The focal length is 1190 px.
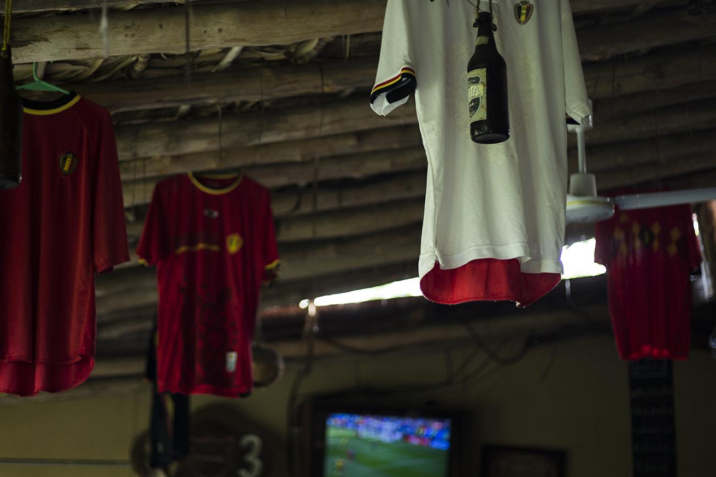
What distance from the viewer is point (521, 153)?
11.0 ft

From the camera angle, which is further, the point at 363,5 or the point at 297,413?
the point at 297,413

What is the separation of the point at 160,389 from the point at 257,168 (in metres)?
1.29

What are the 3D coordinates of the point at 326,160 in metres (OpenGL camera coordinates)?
(-0.16, 0.40, -6.02)

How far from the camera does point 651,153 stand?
670 cm

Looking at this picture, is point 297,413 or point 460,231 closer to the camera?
point 460,231

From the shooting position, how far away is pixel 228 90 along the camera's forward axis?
15.7ft

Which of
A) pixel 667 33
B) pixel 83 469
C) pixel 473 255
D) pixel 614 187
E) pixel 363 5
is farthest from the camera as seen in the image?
pixel 83 469

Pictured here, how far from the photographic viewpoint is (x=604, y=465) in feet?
31.0

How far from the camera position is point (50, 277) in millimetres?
3689

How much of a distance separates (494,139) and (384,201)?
3456 mm

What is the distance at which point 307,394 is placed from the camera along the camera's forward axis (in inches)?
355

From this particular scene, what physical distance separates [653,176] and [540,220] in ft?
12.5

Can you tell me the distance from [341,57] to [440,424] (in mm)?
4597

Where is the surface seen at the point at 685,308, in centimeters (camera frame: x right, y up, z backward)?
(181, -39, -674)

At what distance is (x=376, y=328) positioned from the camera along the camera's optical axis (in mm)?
8933

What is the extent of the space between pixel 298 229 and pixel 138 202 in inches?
46.3

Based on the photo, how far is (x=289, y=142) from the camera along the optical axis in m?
5.75

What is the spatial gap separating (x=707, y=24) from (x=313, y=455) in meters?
4.73

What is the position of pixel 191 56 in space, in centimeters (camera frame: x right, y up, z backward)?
(-65, 71, -459)

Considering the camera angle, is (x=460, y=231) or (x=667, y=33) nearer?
(x=460, y=231)

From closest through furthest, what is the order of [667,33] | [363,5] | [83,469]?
[363,5]
[667,33]
[83,469]

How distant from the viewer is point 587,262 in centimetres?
890
